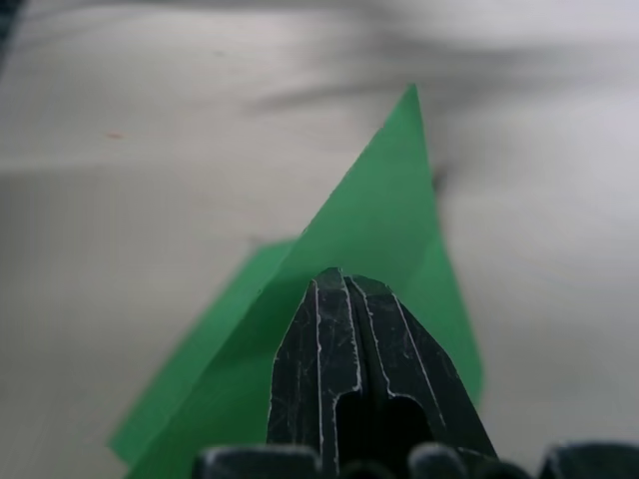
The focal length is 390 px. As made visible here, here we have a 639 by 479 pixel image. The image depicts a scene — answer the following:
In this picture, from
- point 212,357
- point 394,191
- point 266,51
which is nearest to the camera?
point 212,357

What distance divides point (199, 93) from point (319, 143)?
63 millimetres

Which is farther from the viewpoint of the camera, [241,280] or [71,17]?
[71,17]

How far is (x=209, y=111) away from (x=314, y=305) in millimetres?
128

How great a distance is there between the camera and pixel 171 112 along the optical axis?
170 millimetres

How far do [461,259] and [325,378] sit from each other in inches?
3.37

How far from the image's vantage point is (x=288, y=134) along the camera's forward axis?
0.541 ft

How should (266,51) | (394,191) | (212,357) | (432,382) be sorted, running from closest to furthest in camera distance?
1. (432,382)
2. (212,357)
3. (394,191)
4. (266,51)

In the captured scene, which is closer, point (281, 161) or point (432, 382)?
point (432, 382)

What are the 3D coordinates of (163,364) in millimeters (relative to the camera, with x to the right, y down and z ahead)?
(-44, 36, 109)

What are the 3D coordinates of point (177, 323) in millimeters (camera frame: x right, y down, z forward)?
(-43, 26, 117)

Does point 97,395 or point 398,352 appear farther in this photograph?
point 97,395

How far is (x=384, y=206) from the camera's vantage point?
132 millimetres

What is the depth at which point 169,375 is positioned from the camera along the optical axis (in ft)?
0.35

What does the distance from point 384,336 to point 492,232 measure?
3.54 inches

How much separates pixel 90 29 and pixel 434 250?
20.4 centimetres

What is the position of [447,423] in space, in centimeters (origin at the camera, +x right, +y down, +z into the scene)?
(1.8, 2.7, 5.6)

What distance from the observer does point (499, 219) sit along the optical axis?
0.469 ft

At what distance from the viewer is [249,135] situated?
16.4cm

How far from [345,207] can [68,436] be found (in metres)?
0.10

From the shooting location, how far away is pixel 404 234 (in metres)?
0.13

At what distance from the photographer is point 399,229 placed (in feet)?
0.42

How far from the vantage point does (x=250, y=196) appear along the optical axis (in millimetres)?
145
